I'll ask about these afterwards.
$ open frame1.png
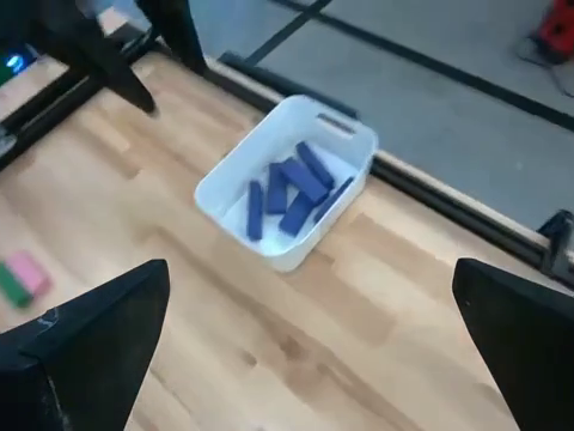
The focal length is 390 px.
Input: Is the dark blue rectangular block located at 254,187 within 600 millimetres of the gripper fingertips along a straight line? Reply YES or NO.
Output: YES
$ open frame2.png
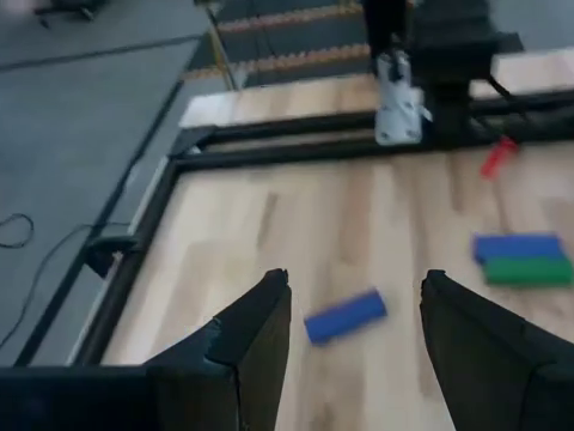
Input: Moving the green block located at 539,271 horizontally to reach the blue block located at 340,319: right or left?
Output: Left
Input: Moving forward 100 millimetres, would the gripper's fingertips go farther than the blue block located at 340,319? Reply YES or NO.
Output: NO
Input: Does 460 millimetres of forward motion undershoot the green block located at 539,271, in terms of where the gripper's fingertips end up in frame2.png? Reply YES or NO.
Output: NO
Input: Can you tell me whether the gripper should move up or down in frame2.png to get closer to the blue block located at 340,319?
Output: Down
